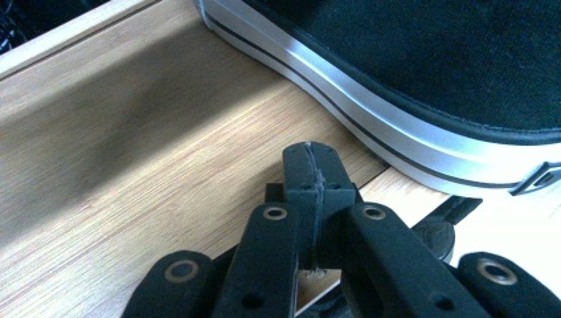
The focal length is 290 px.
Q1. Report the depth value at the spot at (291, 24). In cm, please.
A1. From where the picture was taken, the spot at (291, 24) is about 13.4 cm away.

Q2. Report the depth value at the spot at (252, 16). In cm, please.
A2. From where the picture was taken, the spot at (252, 16) is about 14.2 cm away.

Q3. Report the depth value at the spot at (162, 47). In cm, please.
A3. From where the picture was taken, the spot at (162, 47) is about 17.2 cm away.

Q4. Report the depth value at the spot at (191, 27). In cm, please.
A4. From where the picture was taken, the spot at (191, 27) is about 17.7 cm away.

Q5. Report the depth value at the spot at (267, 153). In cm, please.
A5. From where the picture was taken, the spot at (267, 153) is about 12.5 cm away.

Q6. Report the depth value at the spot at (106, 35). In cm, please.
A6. From where the picture was taken, the spot at (106, 35) is about 18.8 cm away.

